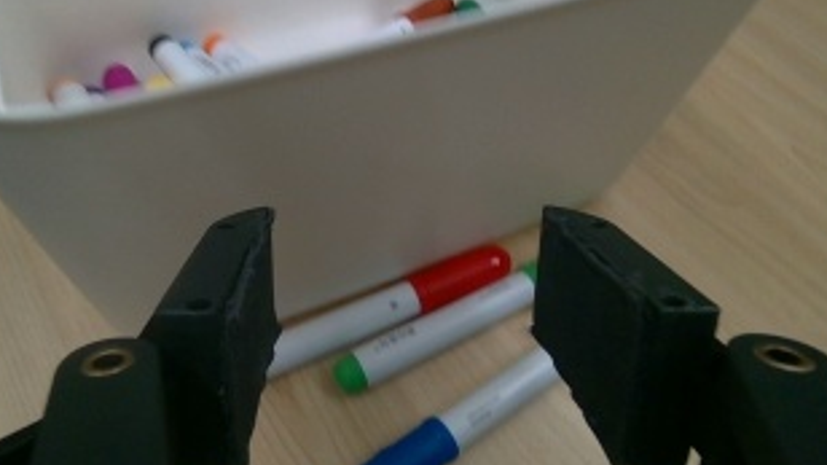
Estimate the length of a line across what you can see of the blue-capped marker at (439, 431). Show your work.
True size ≈ 1.6 cm
Edge pixels: (429, 418), (458, 456)
Size in the image = √((458 − 429)² + (456 − 418)²) = 48 px
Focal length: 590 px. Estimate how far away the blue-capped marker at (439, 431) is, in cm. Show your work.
Distance from the camera = focal length × true size / size in the image = 590 × 1.6 / 48 = 19.7 cm
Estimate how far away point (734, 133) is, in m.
0.32
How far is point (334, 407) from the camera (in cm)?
22.3
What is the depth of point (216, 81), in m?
0.11
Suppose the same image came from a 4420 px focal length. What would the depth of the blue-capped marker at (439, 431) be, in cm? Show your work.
Distance from the camera = focal length × true size / size in the image = 4420 × 1.6 / 48 = 147.3 cm
